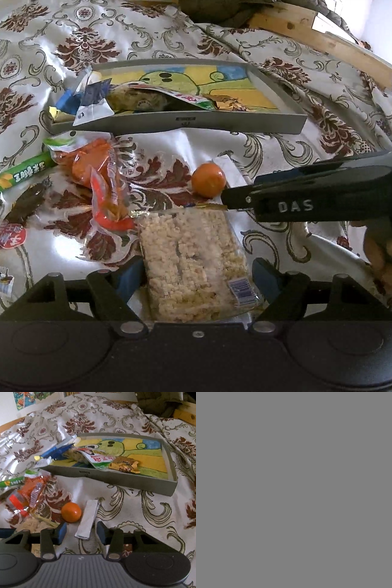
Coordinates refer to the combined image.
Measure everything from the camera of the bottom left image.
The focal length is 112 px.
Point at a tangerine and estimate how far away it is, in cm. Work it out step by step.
Location: (71, 512)
Opposite edges: (64, 505), (78, 520)
Size in pixels = sqrt((78 - 64)^2 + (520 - 505)^2) = 21 px
Real size: about 3.4 cm
Depth = focal length * real size / size in pixels = 112 * 3.4 / 21 = 18.1 cm
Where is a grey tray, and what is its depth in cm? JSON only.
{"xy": [125, 482], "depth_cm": 18.9}
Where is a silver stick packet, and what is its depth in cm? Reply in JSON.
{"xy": [87, 520], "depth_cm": 17.6}
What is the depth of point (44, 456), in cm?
31.7
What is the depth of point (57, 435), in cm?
44.6
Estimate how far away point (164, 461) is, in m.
0.234
